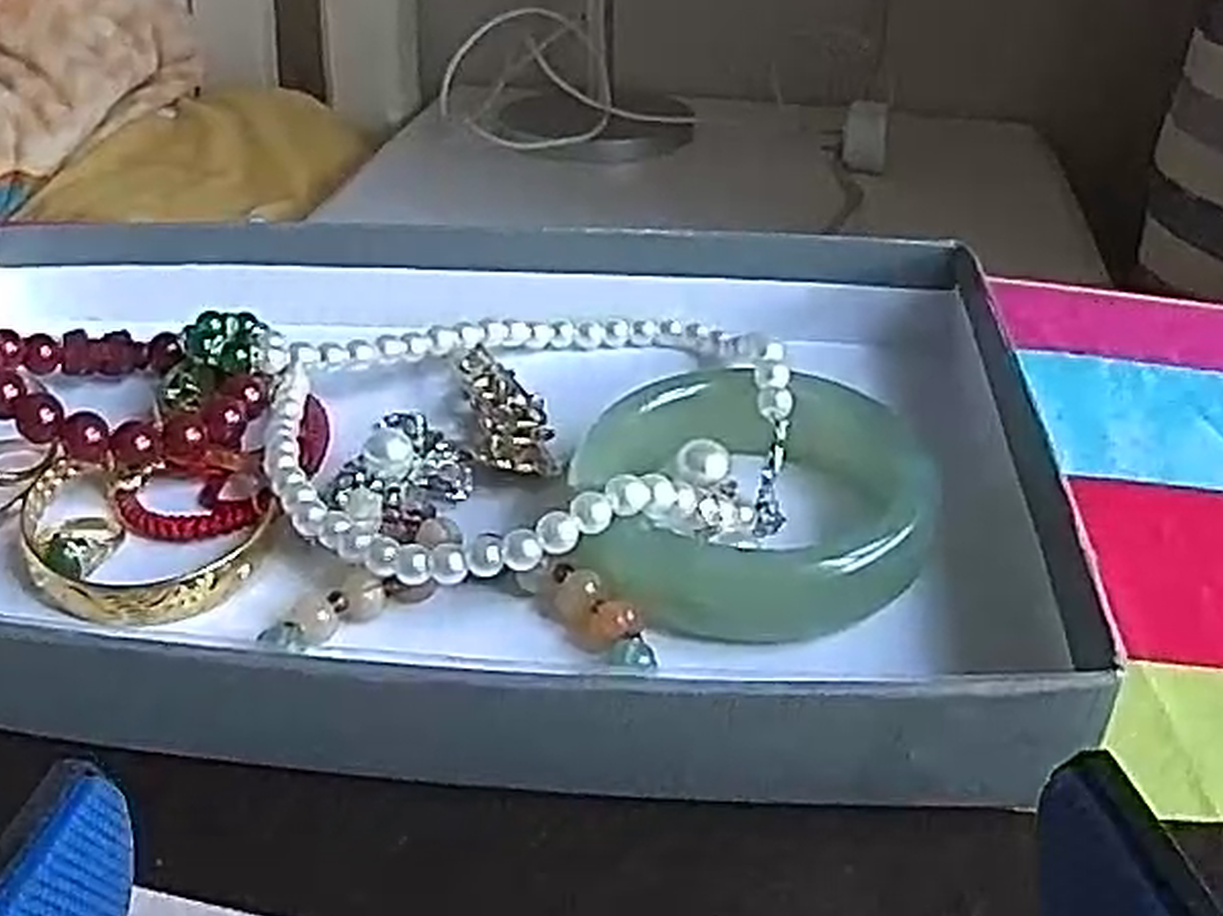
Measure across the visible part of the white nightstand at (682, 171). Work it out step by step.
True size ≈ 50.5 cm
Opposite edges: (385, 147), (1076, 205)
Size in pixels = √((1076 - 385)² + (205 - 147)²) = 693 px
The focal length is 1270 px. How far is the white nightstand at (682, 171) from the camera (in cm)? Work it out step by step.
Depth = focal length × true size / size in pixels = 1270 × 50.5 / 693 = 92.5 cm
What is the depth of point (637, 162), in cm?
88.5
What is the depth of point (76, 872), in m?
0.098
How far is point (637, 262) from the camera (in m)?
0.341
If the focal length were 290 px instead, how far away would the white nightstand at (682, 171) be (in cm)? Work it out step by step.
Depth = focal length × true size / size in pixels = 290 × 50.5 / 693 = 21.1 cm
